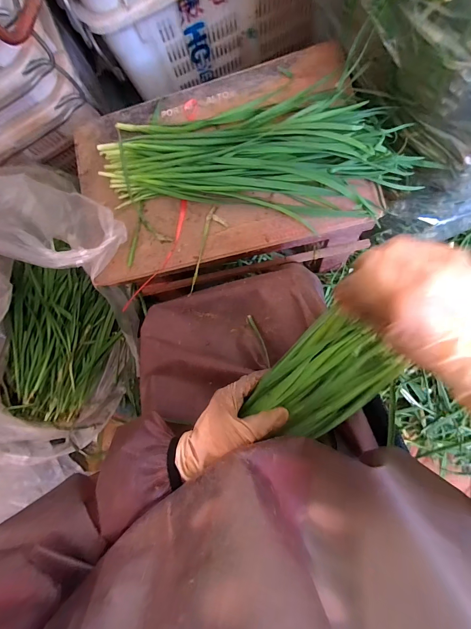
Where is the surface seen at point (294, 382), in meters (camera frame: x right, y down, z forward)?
(0.060, 0.068, 0.293)

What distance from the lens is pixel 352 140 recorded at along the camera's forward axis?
42.1 centimetres

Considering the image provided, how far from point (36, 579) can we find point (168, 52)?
91.1cm

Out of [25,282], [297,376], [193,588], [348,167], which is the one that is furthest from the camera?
[25,282]

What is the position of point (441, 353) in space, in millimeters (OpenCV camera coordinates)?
(134, 25, 190)

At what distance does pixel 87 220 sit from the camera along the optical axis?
0.507 meters

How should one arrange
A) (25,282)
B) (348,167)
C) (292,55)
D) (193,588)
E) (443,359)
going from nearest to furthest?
(193,588)
(443,359)
(348,167)
(292,55)
(25,282)

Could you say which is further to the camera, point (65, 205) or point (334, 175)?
point (65, 205)

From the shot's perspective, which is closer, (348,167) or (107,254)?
(348,167)

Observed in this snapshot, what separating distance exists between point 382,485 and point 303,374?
121mm

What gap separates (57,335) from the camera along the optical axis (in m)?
0.657

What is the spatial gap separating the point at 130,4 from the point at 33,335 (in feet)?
2.285

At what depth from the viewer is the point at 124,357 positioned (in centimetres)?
69.1

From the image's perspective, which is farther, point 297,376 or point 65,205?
point 65,205

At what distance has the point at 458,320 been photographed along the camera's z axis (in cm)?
18.6

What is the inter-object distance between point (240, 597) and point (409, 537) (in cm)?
9.7

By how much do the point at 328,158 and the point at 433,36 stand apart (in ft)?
0.512

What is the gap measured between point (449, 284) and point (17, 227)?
0.585 metres

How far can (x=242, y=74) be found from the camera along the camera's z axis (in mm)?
504

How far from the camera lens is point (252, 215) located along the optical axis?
48.1 centimetres

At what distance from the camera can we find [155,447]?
284 mm

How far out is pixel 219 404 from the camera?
0.980 ft

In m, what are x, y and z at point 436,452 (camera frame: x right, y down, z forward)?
(0.488, 0.335, 0.709)
